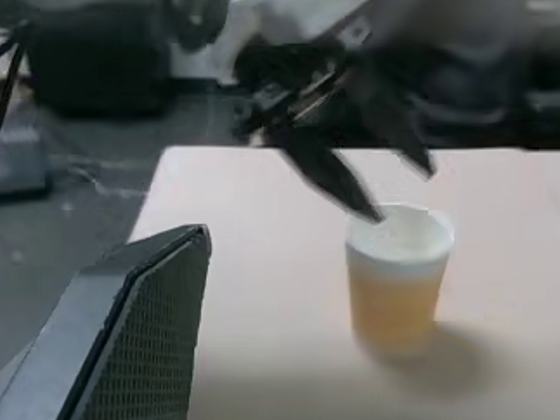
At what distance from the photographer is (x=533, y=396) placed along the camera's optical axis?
0.417 metres

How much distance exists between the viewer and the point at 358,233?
1.445ft

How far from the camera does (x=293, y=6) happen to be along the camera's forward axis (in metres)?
0.300

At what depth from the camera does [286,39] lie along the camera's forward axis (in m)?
0.309

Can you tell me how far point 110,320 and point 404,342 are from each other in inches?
16.09

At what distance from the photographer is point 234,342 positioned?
469mm

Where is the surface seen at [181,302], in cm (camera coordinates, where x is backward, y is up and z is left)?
(-9.2, -1.2, 1.3)

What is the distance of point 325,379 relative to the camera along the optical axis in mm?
438

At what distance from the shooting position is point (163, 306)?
3.38 inches

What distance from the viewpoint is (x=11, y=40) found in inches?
15.41

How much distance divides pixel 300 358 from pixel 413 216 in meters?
0.120

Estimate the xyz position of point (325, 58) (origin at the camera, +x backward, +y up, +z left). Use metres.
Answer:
(-0.325, 0.073, -0.022)

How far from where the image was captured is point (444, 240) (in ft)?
1.399

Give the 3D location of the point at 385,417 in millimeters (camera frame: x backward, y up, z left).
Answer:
(-409, -124, -64)

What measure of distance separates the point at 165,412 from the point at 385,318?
0.379m
